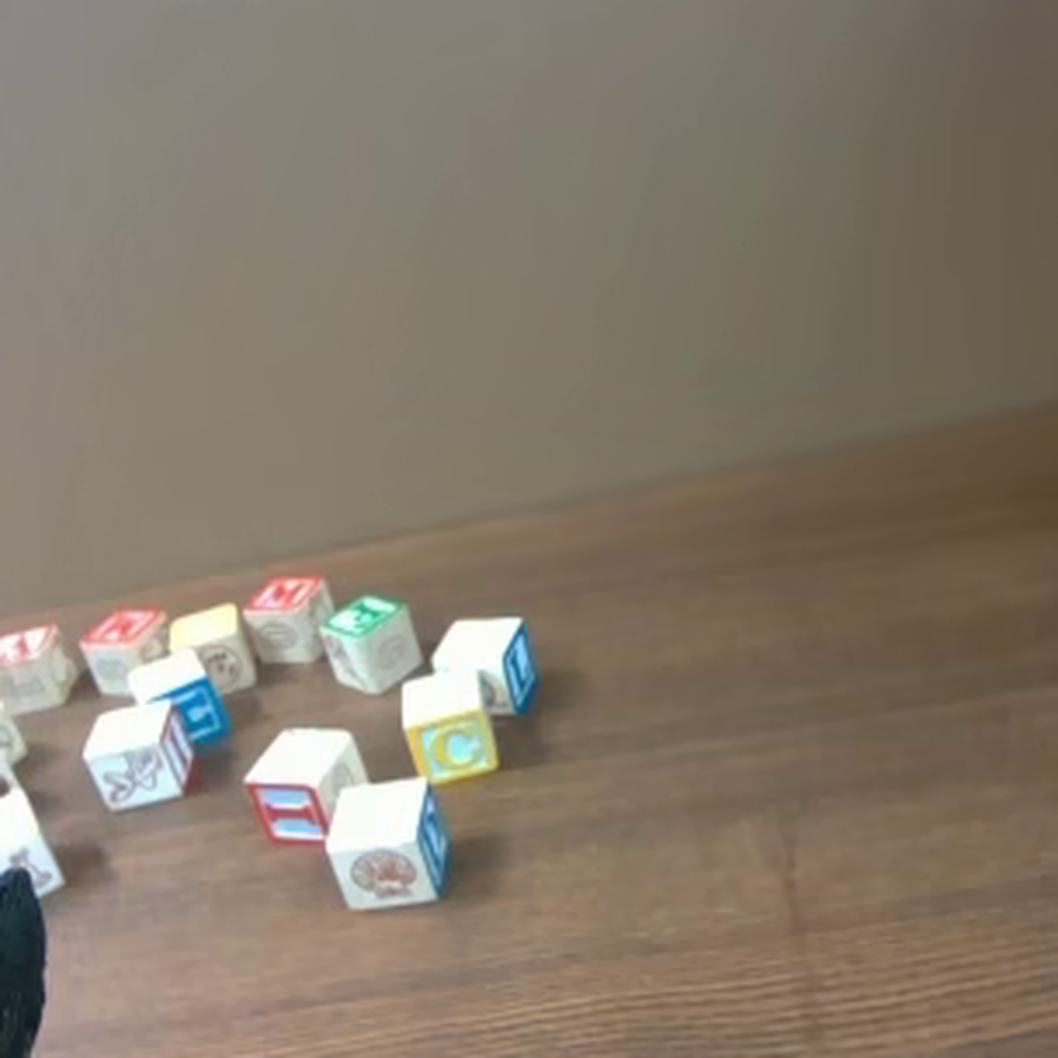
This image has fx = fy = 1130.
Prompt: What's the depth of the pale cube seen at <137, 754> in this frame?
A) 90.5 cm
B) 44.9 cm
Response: B) 44.9 cm

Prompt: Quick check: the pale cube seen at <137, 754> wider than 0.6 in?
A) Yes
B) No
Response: A) Yes

